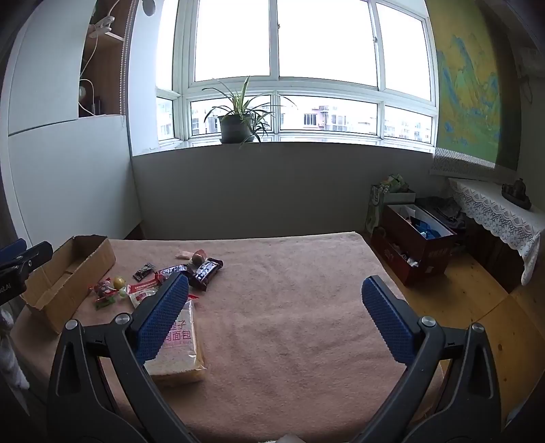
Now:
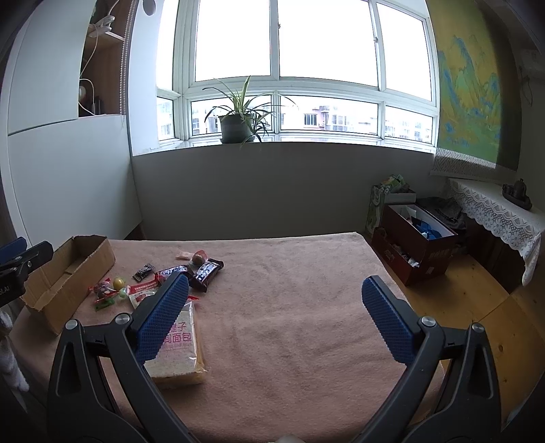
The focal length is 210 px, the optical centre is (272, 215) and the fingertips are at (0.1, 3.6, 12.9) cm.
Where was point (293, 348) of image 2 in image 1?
[291, 346]
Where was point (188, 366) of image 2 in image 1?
[187, 363]
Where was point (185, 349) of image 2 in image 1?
[184, 346]
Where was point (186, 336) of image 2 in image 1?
[186, 334]
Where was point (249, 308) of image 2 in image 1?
[248, 306]
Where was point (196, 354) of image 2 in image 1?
[196, 352]
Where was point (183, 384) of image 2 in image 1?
[183, 382]
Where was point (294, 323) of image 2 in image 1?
[293, 321]
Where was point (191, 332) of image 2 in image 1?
[191, 330]
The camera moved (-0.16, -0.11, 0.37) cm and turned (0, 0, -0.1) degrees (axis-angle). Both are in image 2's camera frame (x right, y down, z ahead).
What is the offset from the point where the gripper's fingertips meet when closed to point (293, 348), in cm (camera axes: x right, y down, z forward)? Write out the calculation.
In image 1: (291, 346)
Lens distortion: too large to triangulate
Depth ≈ 22.6 cm
Right of the camera ≈ 2.6 cm
Down from the camera ≈ 16.8 cm
From the fingertips = (right, down, depth) - fingertips = (2.6, 16.8, 22.6) - (0.1, 3.6, 12.9) = (2.5, 13.2, 9.7) cm
Would closing now pinch that exact spot? no
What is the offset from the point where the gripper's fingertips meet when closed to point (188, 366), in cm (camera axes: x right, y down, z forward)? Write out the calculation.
In image 1: (187, 363)
Lens distortion: too large to triangulate
Depth ≈ 16.5 cm
Right of the camera ≈ -8.9 cm
Down from the camera ≈ 15.8 cm
From the fingertips = (right, down, depth) - fingertips = (-8.9, 15.8, 16.5) - (0.1, 3.6, 12.9) = (-9.0, 12.2, 3.6) cm
Would closing now pinch that exact spot? no
